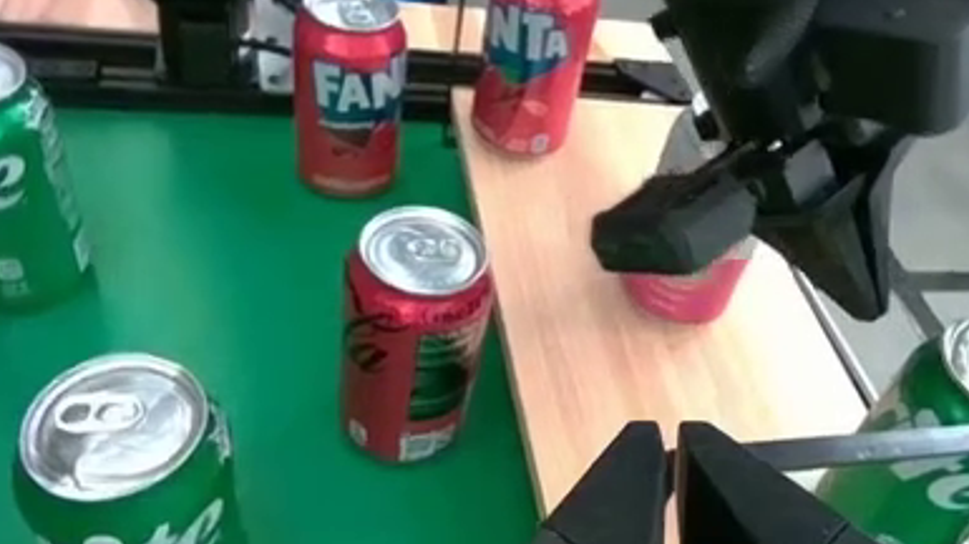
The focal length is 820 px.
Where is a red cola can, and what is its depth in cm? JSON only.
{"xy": [419, 295], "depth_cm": 33.4}
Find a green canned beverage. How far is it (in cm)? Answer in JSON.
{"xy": [122, 469], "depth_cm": 25.0}
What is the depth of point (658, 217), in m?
0.258
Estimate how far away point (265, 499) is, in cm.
38.4
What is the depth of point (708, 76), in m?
0.290
